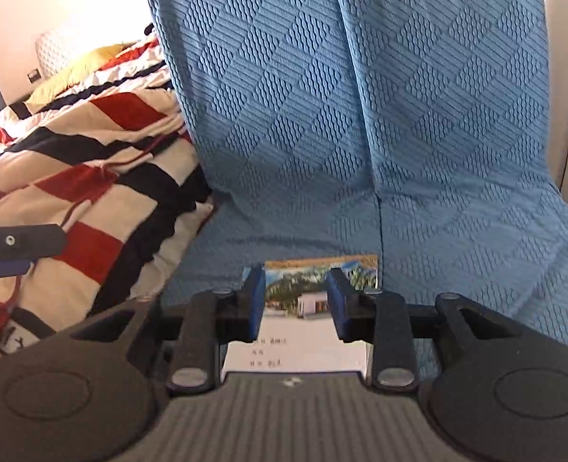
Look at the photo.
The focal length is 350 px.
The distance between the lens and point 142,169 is 62.7 centimeters.
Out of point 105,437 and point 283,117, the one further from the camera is point 283,117.
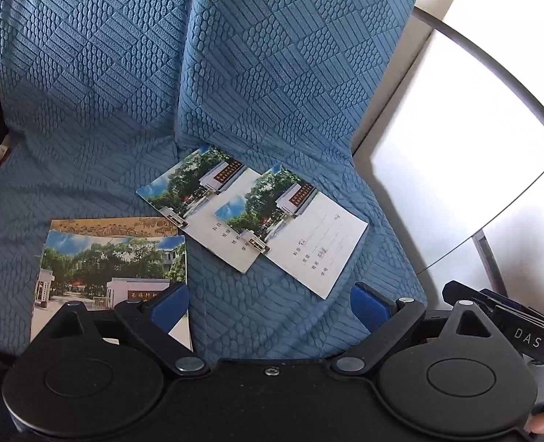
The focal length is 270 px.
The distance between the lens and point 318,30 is 37.1 centimeters.
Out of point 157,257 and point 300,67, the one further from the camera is point 300,67.
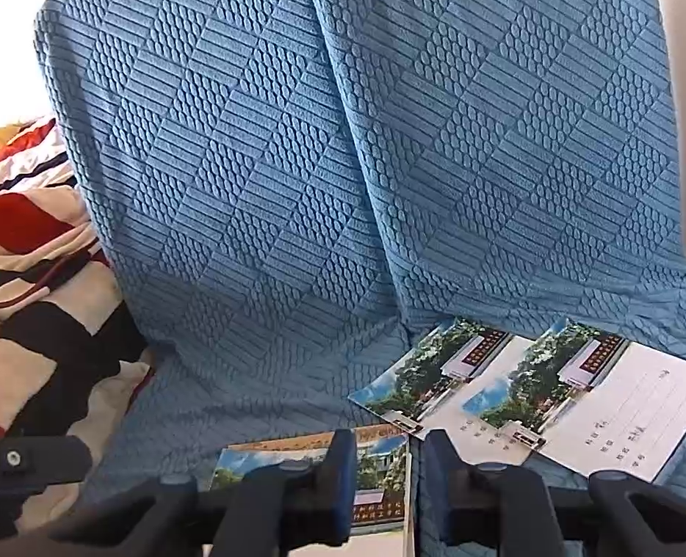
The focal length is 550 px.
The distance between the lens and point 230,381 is 62.6 centimeters.
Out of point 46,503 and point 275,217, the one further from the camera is point 275,217.
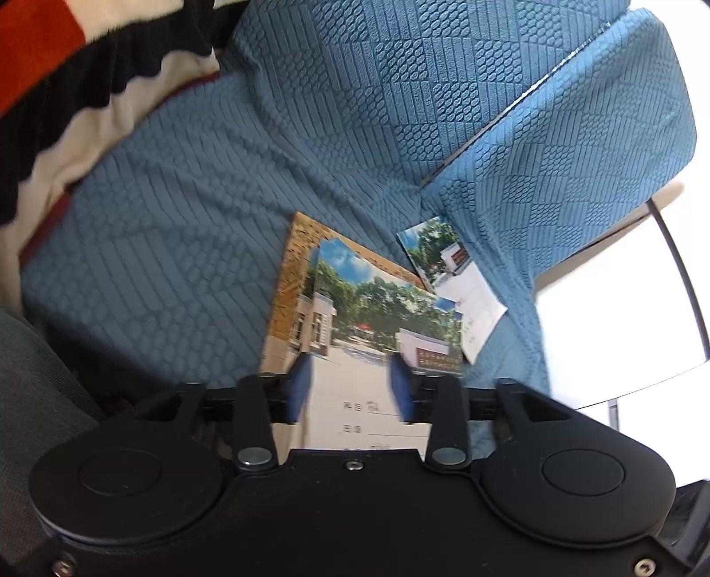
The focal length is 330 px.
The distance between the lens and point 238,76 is 36.7 centimeters.
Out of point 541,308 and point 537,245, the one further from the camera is point 541,308.
